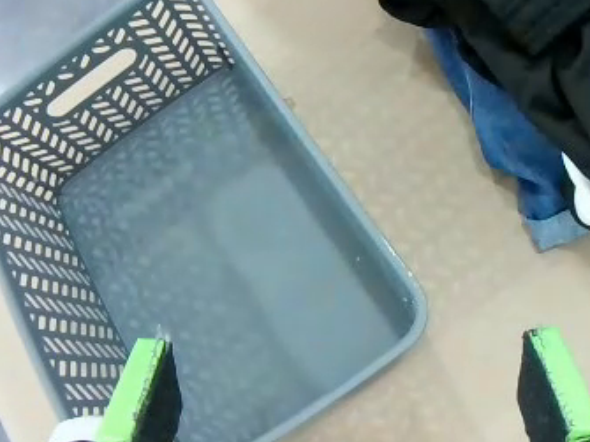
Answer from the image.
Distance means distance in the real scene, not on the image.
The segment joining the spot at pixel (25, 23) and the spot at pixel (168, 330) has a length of 1.647 m.
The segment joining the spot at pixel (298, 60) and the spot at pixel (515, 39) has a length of 0.205 m.
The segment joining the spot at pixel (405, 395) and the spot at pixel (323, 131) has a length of 0.213 m.
